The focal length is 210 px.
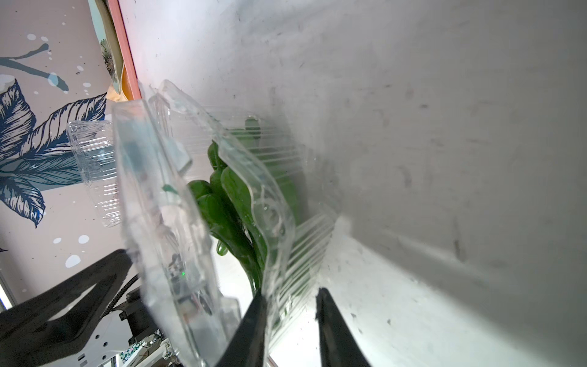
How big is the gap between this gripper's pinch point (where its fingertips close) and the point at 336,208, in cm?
5.0

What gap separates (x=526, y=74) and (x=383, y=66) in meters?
0.04

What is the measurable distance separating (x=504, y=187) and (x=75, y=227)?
0.82 m

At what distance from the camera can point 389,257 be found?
10.3 centimetres

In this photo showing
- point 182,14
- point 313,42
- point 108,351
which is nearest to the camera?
point 313,42

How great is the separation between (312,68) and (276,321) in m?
0.12

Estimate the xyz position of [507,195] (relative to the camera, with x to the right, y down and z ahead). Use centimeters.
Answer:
(6.8, 0.4, 6.5)

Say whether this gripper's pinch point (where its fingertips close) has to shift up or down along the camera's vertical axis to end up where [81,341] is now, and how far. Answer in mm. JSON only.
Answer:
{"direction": "down", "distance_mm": 43}

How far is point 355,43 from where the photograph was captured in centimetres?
8.6

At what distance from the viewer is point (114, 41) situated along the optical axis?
0.41 metres

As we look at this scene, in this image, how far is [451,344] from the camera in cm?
9.1

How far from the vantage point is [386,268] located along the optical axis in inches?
4.15

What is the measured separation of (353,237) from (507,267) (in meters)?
0.06

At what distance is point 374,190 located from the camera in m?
0.10

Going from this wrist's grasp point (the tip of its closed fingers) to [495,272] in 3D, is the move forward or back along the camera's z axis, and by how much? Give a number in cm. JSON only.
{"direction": "back", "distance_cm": 2.2}

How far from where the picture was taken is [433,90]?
0.07 metres

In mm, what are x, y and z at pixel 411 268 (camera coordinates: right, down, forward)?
(56, 37, 95)

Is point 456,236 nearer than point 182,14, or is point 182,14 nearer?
point 456,236

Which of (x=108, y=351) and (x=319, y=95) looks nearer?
(x=319, y=95)

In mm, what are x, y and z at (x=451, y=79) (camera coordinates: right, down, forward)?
(52, -31, 67)

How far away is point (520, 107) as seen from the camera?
0.06m

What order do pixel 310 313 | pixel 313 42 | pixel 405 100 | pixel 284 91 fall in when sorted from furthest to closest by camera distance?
pixel 310 313 > pixel 284 91 > pixel 313 42 > pixel 405 100

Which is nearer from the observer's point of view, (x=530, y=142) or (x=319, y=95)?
(x=530, y=142)

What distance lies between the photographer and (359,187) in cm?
10.4

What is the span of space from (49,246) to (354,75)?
799 mm

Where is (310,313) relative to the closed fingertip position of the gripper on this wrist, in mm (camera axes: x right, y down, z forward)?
(14, 49, 73)

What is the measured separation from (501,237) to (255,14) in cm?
15.7
